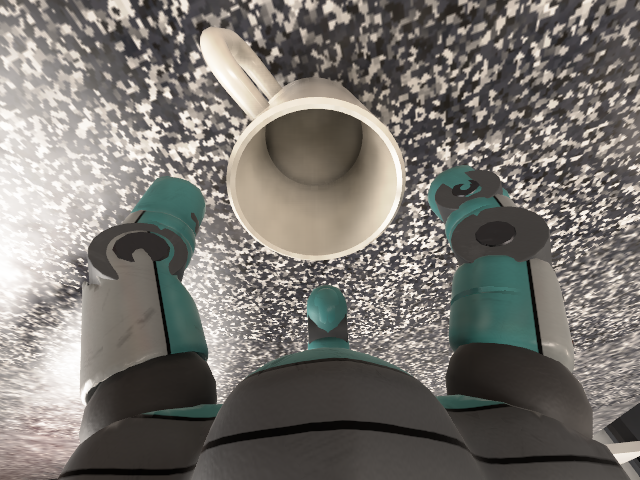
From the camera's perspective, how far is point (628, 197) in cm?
23.8

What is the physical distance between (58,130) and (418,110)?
0.268 meters

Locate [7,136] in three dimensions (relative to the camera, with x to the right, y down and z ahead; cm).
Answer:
(-23.5, -7.8, 18.6)

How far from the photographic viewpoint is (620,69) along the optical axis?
0.564 feet

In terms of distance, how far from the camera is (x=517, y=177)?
0.221 metres

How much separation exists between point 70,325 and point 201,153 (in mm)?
336

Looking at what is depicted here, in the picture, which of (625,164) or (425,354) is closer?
(625,164)

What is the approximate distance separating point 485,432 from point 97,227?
31.6 centimetres

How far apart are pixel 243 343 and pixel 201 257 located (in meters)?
0.180

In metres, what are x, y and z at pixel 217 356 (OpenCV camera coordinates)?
(-0.167, 0.190, 0.403)

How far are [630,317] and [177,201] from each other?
23.73 inches

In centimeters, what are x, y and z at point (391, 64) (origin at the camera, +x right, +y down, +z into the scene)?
(4.8, -11.8, 16.6)

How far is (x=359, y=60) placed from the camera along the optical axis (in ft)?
0.538

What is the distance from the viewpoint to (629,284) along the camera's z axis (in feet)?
1.055

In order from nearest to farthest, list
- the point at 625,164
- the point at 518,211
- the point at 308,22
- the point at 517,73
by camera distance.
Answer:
the point at 518,211 → the point at 308,22 → the point at 517,73 → the point at 625,164

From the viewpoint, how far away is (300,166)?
0.662ft

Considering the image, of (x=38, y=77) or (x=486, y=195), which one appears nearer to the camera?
(x=486, y=195)

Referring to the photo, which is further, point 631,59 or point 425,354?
point 425,354

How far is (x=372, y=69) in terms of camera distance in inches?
6.58

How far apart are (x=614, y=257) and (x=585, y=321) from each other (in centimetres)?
14.5

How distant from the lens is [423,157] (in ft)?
0.678

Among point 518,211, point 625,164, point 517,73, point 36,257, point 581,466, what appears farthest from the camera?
point 36,257

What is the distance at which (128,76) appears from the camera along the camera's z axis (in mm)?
165
